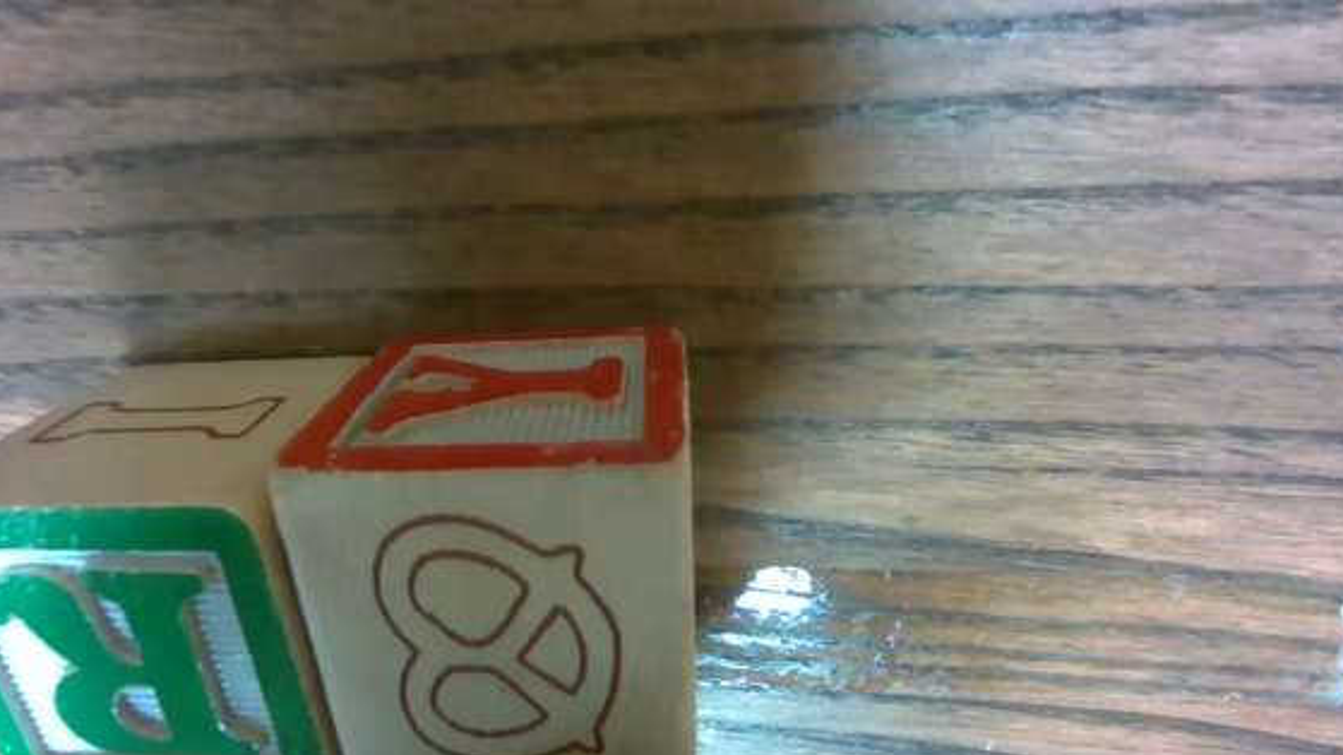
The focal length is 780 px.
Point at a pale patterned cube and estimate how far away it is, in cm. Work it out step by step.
Pixel: (486, 477)
Opposite edges: (297, 575), (691, 559)
Size in pixels = sqrt((691 - 297)**2 + (575 - 559)**2) = 394 px
Real size ~ 2.8 cm
Distance from the camera = focal length * real size / size in pixels = 780 * 2.8 / 394 = 5.5 cm
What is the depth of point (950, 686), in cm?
9.4
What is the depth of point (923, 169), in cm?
6.9
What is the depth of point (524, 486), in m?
0.052
